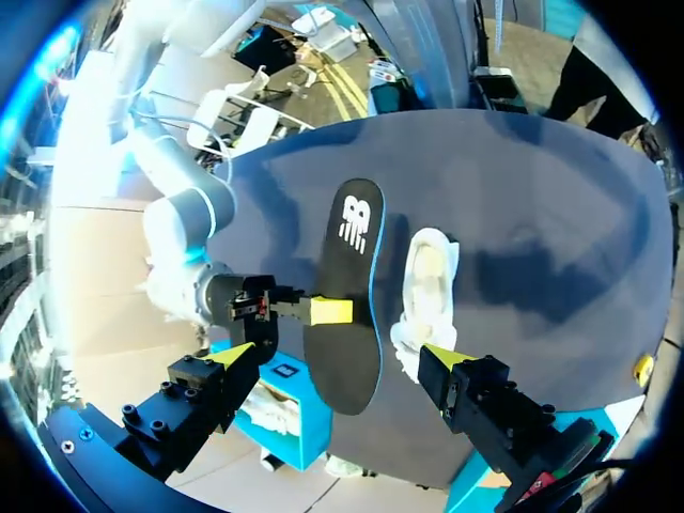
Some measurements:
Prompt: In this picture, how far from the camera is the spot at pixel (315, 76)?
Response: About 149.6 cm.

Prompt: What's farther from the viewpoint: the spot at pixel (509, 247) or the spot at pixel (338, 353)?
Response: I think the spot at pixel (509, 247).

Prompt: By how much does the camera's distance to the spot at pixel (433, 432) exceed its distance to the spot at pixel (278, 297)?
Response: Just about 14.1 cm.

